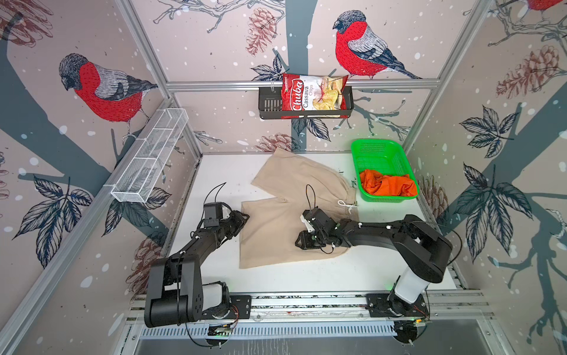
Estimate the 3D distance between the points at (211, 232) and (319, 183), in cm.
58.4
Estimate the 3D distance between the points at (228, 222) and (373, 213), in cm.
64.8
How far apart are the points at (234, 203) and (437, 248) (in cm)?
81.7
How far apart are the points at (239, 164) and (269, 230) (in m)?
0.439
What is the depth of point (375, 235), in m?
0.546
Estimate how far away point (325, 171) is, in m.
1.133
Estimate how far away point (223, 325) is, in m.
0.722
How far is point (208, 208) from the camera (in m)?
0.717
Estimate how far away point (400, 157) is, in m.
1.110
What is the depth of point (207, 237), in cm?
60.8
